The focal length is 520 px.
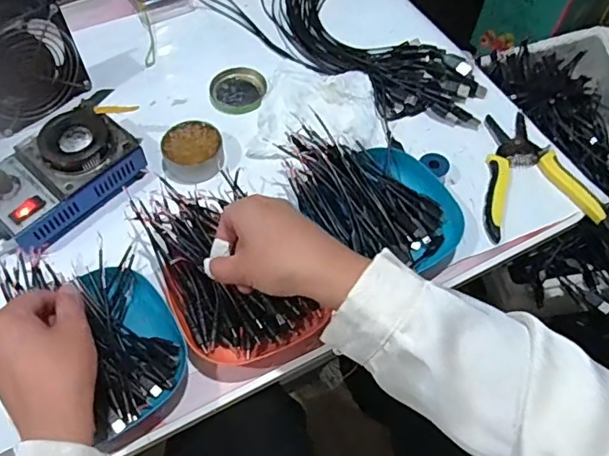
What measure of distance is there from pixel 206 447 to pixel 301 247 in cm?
21.3

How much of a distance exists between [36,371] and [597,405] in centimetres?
33.0

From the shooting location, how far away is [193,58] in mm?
649

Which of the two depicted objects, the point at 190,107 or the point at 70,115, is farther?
the point at 190,107

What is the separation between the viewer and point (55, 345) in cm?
33.0

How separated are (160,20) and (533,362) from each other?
1.975 ft

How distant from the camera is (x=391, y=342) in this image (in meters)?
0.33

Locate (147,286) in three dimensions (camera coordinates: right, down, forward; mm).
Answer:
(-141, 53, 461)

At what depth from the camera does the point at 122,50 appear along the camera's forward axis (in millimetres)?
649

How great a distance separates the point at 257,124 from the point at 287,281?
0.28 metres

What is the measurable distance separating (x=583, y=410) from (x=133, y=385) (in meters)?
0.32

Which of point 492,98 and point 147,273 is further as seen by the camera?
point 492,98

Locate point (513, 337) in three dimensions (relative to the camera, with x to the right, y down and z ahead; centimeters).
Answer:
(12.8, 6.7, 33.1)

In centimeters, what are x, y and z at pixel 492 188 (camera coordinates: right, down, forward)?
(18.9, -4.0, 54.4)

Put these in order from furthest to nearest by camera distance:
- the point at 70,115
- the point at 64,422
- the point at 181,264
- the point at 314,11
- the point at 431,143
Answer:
the point at 314,11, the point at 431,143, the point at 70,115, the point at 181,264, the point at 64,422

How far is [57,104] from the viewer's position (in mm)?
584

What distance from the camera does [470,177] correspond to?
1.835ft

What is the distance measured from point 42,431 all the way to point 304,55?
1.638 feet

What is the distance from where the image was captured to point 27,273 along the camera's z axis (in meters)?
0.45

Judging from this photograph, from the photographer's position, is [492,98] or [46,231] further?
[492,98]

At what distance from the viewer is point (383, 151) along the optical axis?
0.54 meters

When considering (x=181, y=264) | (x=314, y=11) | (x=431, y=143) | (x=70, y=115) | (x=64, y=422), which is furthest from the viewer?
(x=314, y=11)

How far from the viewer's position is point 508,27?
99.9 centimetres
